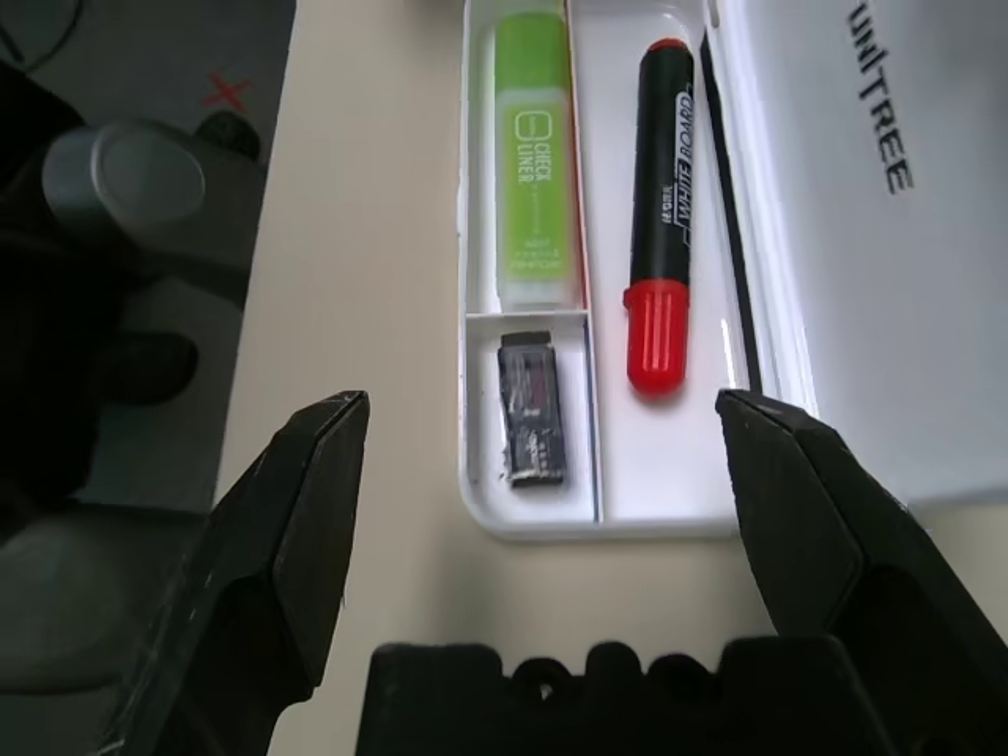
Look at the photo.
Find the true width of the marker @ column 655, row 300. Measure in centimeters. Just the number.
1.7
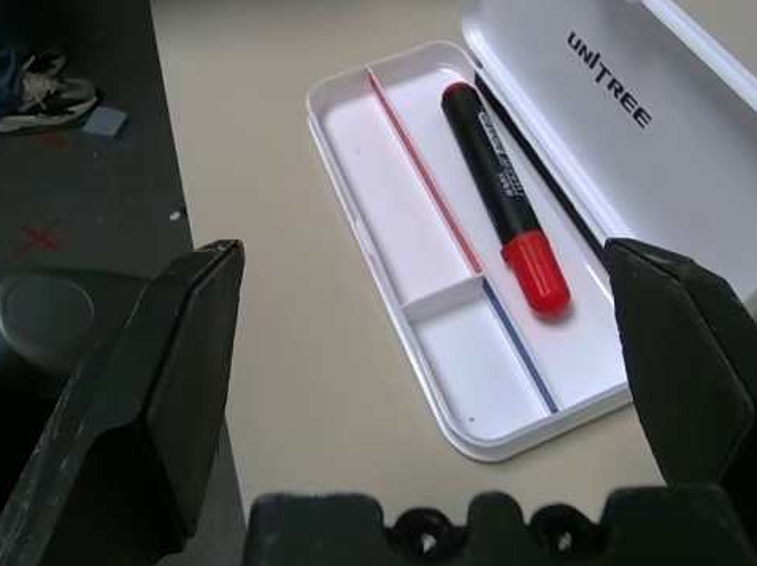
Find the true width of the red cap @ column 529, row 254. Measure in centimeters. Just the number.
1.6
